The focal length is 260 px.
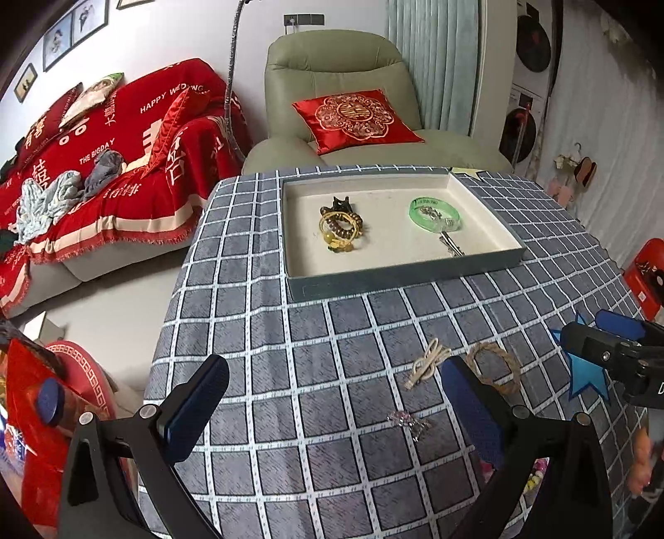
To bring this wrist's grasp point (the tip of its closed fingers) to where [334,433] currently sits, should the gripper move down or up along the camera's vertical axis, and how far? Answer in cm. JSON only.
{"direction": "down", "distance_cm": 7.5}

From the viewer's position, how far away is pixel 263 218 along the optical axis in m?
0.345

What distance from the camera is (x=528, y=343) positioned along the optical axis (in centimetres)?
20.3

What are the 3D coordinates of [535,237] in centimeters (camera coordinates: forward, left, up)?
(32.3, -33.0, 7.6)

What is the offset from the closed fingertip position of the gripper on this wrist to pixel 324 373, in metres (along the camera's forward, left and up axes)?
(0.067, 0.008, -0.038)

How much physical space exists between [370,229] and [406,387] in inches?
7.81

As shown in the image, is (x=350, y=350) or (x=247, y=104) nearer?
(x=350, y=350)

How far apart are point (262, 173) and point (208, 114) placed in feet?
2.383

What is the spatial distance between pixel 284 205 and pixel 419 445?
0.307 metres

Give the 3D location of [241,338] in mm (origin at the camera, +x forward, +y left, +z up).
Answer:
(221, 86, -51)

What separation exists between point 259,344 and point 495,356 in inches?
8.54

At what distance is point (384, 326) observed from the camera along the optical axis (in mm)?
227

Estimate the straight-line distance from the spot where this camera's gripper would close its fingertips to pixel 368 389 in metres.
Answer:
0.079

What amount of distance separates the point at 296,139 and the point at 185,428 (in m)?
0.974

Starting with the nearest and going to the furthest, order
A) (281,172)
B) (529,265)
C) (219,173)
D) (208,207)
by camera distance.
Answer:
(529,265) < (208,207) < (281,172) < (219,173)

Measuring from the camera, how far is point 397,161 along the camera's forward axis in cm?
71.3

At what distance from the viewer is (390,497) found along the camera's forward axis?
0.423 feet

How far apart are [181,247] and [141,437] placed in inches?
41.36

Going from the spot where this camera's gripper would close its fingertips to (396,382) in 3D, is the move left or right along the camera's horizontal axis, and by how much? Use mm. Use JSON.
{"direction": "right", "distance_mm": 50}

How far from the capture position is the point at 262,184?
42.4cm

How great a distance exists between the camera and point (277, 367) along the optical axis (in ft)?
0.658

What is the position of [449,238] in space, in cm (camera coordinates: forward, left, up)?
(28.8, -14.0, 5.6)

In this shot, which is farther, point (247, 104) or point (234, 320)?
point (247, 104)

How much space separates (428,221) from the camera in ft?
1.008

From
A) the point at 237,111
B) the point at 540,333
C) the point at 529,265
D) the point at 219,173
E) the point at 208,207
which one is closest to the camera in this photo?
the point at 540,333

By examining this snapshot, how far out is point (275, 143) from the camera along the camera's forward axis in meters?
0.747

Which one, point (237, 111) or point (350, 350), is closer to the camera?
point (350, 350)
